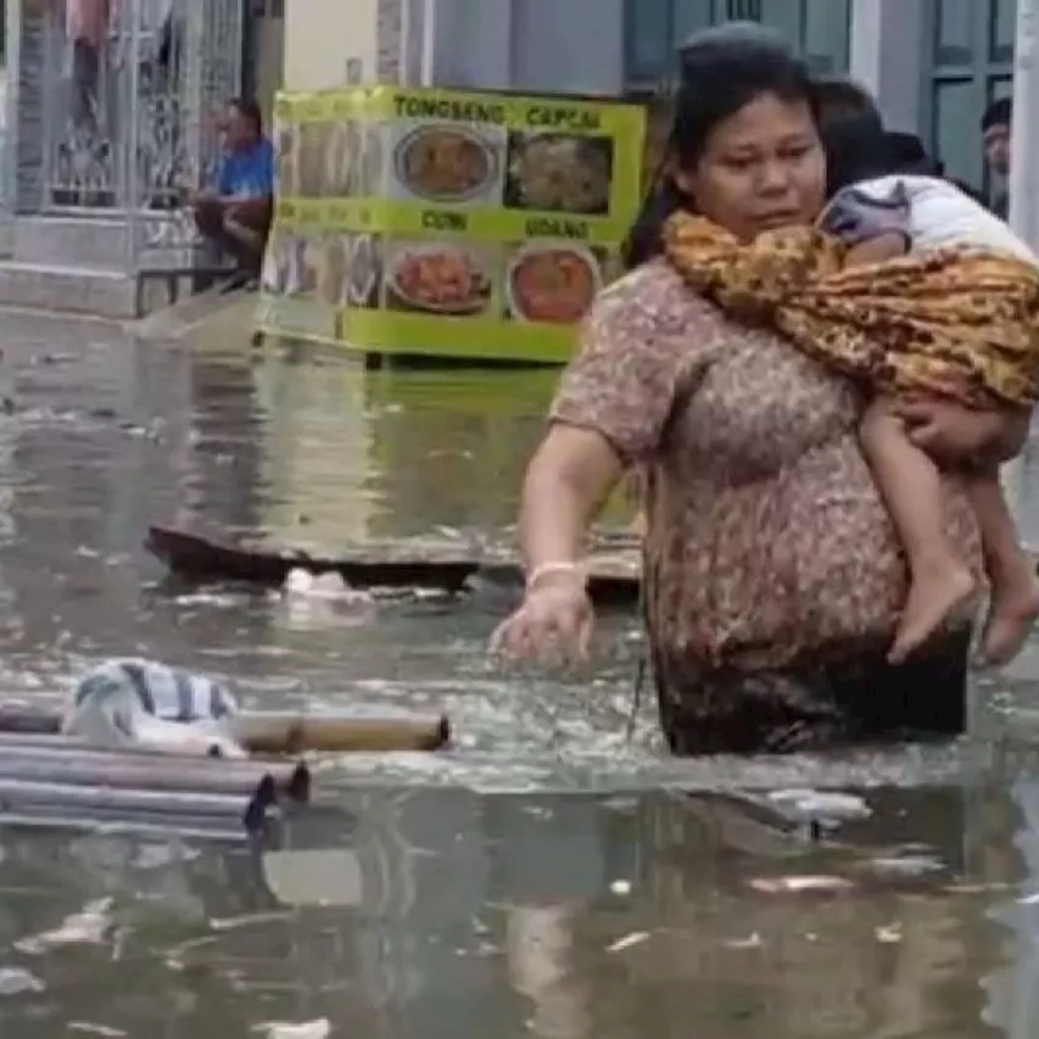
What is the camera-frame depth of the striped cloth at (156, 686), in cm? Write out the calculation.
Edge pixels: (79, 680), (238, 708)
Real span across the view ≈ 26.1 cm
Apparent span = sqrt((238 - 79)^2 + (708 - 680)^2) = 161 px
Focal length ≈ 6070 px
Depth = focal length * real span / apparent span = 6070 * 26.1 / 161 = 984.0 cm
